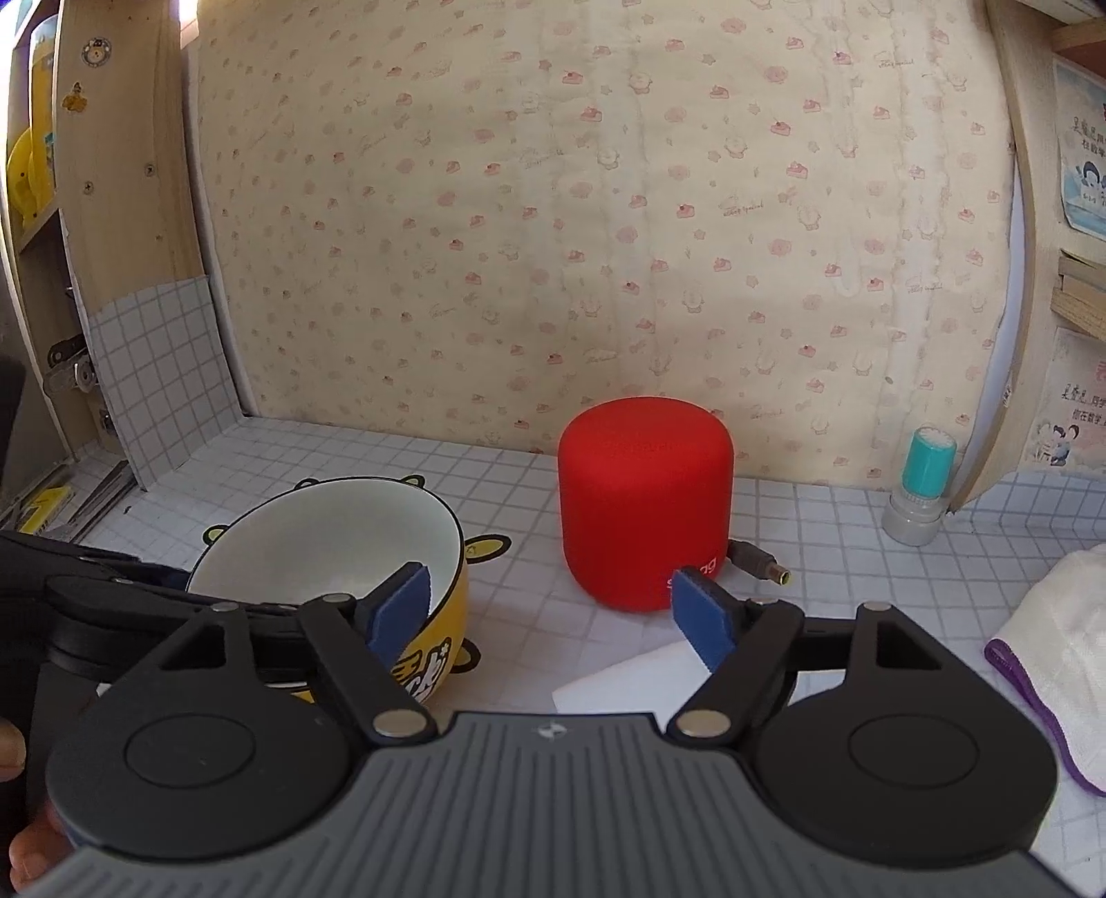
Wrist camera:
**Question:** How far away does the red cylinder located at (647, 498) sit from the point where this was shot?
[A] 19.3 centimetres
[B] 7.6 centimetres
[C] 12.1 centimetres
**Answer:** [A]

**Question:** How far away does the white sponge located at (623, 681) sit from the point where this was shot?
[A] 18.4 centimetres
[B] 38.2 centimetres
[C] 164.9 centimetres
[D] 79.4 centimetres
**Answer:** [A]

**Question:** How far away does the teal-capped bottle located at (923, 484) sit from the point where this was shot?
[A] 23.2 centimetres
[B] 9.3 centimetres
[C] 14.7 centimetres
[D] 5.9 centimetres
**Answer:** [A]

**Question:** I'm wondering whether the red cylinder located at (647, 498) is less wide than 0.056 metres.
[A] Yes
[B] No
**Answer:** [B]

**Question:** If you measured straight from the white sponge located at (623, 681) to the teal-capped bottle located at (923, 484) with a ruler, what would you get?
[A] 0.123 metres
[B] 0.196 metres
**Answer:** [B]

